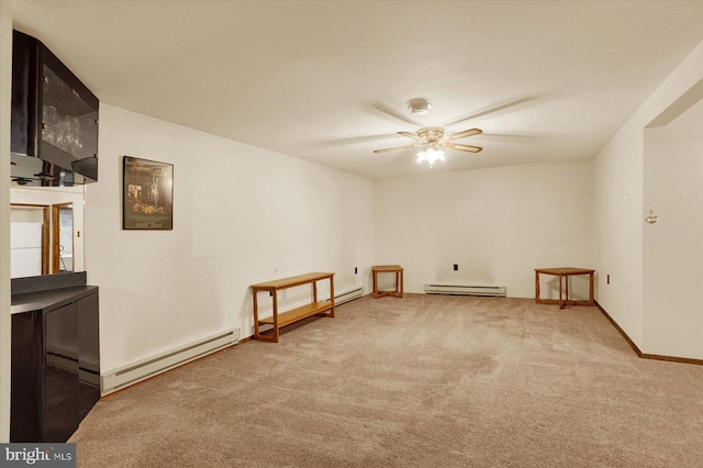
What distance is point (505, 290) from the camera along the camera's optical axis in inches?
265

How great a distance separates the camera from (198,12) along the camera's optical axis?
1.89m

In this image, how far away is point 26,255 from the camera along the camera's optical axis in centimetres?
255

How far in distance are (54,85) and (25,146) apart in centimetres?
49

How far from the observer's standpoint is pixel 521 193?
6.66 m

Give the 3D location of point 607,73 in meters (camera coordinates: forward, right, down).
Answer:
(2.70, 1.87, -1.17)

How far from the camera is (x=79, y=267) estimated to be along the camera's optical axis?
2.90m

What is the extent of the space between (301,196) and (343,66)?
3259 millimetres

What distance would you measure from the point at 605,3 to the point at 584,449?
7.86 feet

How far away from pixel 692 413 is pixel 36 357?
13.5 feet

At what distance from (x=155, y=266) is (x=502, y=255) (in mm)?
5699

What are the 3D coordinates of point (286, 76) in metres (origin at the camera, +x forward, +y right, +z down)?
(2.69, -0.47, -1.14)

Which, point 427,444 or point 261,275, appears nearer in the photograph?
point 427,444

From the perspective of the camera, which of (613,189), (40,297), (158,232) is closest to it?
(40,297)

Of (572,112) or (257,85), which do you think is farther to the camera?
(572,112)

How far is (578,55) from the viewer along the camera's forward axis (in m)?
2.41

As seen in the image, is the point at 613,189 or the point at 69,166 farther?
the point at 613,189

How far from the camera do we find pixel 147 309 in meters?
3.41

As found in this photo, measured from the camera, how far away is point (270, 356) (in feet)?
12.6

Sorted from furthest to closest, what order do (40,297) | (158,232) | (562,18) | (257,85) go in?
(158,232), (257,85), (40,297), (562,18)

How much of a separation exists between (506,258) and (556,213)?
1131mm

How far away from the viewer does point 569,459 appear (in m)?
2.02

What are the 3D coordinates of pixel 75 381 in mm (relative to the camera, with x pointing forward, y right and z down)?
(2459, -1836, 982)
